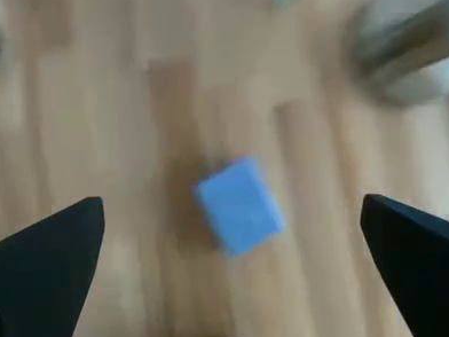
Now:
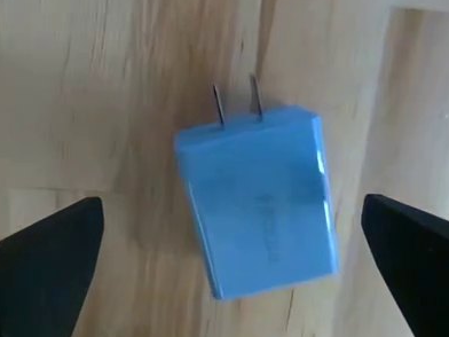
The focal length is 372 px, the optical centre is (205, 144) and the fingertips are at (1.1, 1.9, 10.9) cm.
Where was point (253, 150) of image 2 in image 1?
[229, 181]
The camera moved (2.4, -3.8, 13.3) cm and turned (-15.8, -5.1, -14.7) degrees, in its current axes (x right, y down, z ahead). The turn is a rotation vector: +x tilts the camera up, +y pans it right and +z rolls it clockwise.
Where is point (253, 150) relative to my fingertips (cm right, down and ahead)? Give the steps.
Same point in image 1: (229, 181)
Lens distortion: small
Without the rotation = (229, 181) rotated by (15.8, 5.1, 14.7) degrees = (266, 88)
Disparity in y = 88 - 150 = -62 px
Pixels from centre = 88 - 144 = -56 px
Depth = (focal length * move down - pixels from centre * move ahead) / disparity = (372 * (-3.8) - (-56) * 13.3) / (-62) = (-1413.6 - (-744.8)) / (-62) = -668.8 / (-62) = 10.8 cm
Right of the camera = (x - centre x) * depth / focal length = (253 - 205) * 10.8 / 372 = 1.4 cm
Down from the camera = (y - centre y) * depth / focal length = (150 - 144) * 10.8 / 372 = 0.2 cm
Offset = (right, down, depth) - fingertips = (1.4, 0.2, 10.8) - (1.1, 1.9, 10.9) = (0.3, -1.7, -0.1) cm
Would closing now pinch that exact spot? maybe
